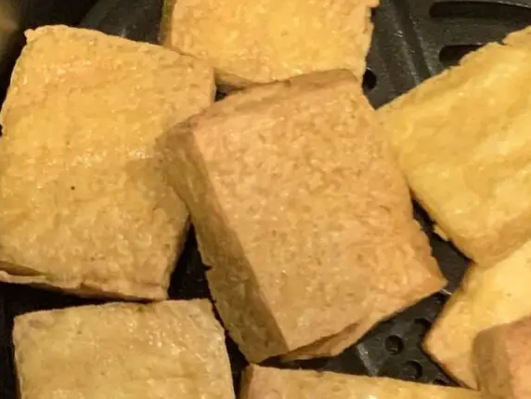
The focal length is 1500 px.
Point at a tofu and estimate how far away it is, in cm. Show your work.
Location: (298, 215)
Opposite edges: (247, 89), (356, 340)
Size in the image = √((356 - 247)² + (340 - 89)²) = 274 px
Real size ≈ 5.3 cm
Distance = focal length · real size / size in the image = 1500 · 5.3 / 274 = 29.0 cm
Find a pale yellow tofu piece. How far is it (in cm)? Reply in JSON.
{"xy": [525, 137], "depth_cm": 30.4}
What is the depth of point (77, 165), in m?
0.294
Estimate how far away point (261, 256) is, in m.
0.285
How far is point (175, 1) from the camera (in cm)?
30.6
